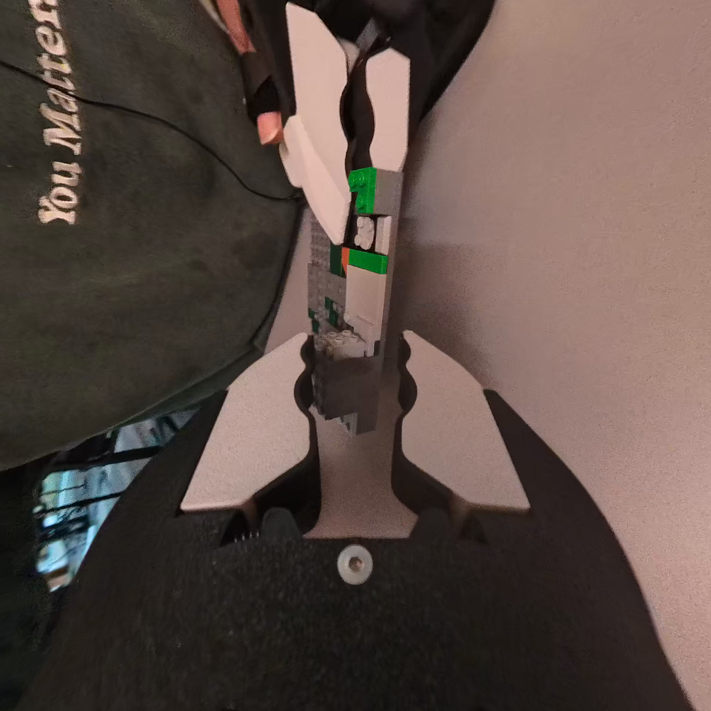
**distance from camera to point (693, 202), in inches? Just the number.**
5.2

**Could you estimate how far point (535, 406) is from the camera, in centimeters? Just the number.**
16.7

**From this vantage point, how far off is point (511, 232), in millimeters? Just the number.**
179

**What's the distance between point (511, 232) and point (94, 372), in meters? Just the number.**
0.313

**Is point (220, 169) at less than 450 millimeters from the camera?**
Yes

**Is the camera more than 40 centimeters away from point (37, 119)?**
No

